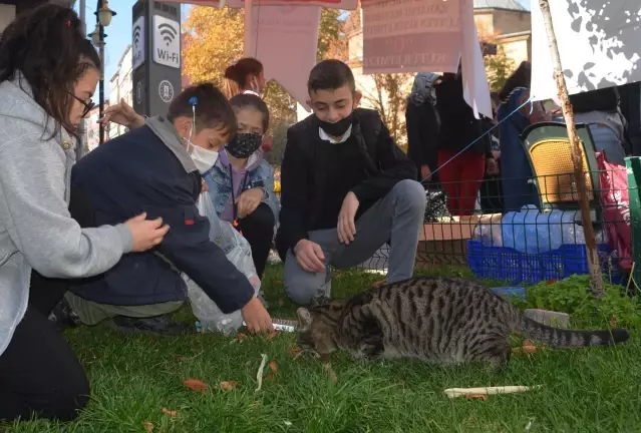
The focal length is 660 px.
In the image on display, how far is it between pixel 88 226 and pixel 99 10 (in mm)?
16890

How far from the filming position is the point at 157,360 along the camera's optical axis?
117 inches

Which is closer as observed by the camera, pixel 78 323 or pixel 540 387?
pixel 540 387

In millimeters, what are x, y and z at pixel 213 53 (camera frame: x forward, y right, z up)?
(22891, -3698, 5617)

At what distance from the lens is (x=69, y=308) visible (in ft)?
11.6

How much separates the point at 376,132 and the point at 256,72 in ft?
4.70

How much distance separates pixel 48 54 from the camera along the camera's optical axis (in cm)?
240

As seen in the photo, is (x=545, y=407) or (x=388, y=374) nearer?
(x=545, y=407)

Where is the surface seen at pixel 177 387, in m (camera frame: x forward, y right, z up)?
(2.54, -0.55, -0.65)

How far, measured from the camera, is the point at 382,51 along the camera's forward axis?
627 centimetres

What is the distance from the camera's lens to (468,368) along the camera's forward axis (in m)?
2.78

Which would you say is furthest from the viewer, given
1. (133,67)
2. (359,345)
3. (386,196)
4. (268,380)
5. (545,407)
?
(133,67)

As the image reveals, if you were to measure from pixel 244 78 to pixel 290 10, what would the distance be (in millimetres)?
1187

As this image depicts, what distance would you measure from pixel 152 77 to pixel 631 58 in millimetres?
6714

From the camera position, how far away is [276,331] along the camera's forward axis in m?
3.52

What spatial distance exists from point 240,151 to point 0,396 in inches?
94.8

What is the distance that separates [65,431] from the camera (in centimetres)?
217

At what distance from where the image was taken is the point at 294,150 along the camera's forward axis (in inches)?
177

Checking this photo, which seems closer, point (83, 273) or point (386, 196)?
point (83, 273)

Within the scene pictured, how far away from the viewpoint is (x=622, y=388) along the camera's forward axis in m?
2.27

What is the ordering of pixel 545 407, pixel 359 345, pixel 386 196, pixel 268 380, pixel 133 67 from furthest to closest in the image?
pixel 133 67
pixel 386 196
pixel 359 345
pixel 268 380
pixel 545 407

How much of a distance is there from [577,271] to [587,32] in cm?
166

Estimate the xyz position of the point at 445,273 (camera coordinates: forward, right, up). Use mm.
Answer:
(5625, 1062, -480)
